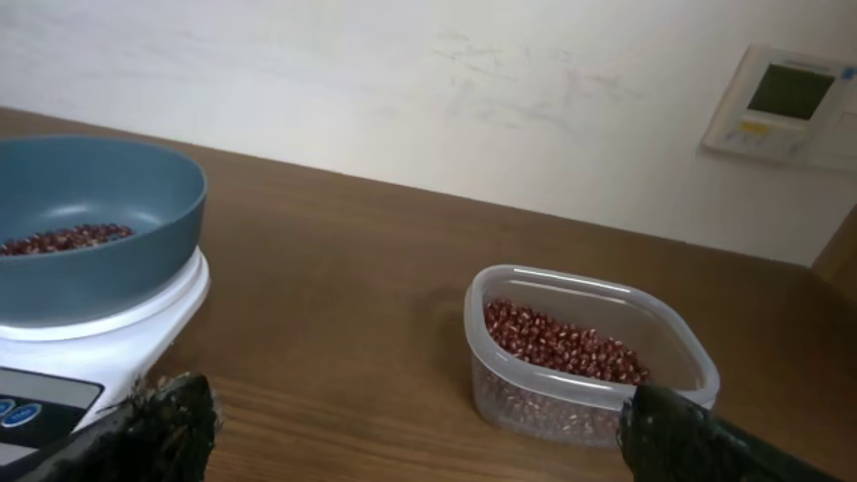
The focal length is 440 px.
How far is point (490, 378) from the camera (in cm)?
27.3
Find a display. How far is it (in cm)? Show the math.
Pixel: (793, 89)
Edge pixels: (758, 86), (822, 98)
Apparent span = √((822 - 758)² + (98 - 86)²) = 65 px
Physical span ≈ 8.1 cm
Distance from the camera = focal length · physical span / apparent span = 440 · 8.1 / 65 = 54.8 cm
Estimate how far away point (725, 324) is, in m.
0.464
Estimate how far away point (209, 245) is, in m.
0.420
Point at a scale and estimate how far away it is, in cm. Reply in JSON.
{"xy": [72, 366], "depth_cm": 25.3}
